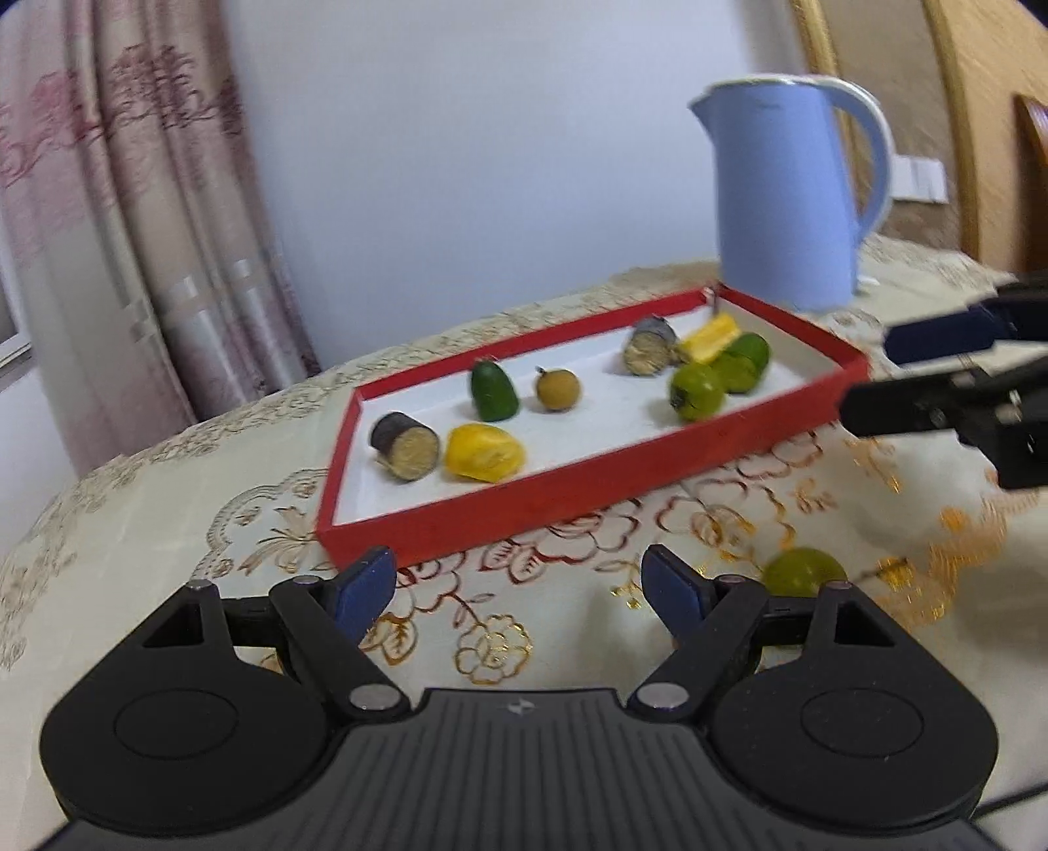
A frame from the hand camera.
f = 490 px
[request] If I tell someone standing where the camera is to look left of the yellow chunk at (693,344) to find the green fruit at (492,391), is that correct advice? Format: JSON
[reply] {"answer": "yes"}
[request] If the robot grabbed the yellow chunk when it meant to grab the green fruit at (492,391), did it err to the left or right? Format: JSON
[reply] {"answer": "right"}
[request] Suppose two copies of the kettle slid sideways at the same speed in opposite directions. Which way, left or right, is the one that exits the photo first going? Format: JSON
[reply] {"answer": "right"}
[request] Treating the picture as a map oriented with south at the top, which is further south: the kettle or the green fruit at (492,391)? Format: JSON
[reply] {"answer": "the kettle"}
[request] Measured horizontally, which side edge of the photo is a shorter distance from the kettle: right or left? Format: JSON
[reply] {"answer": "right"}
